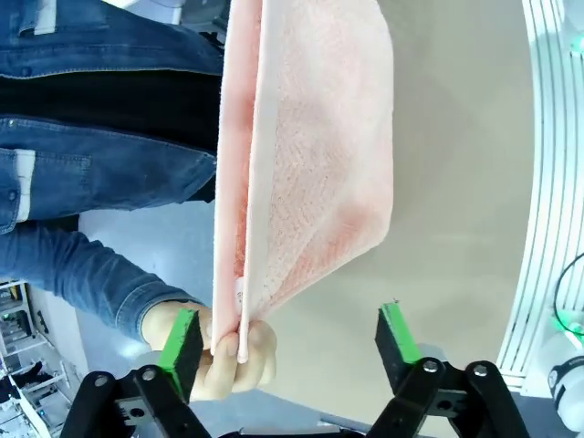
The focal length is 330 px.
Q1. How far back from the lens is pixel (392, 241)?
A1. Approximately 59.8 cm.

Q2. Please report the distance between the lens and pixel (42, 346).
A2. Approximately 362.8 cm.

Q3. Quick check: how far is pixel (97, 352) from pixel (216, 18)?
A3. Approximately 324.1 cm.

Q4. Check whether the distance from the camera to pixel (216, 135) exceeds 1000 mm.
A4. No.

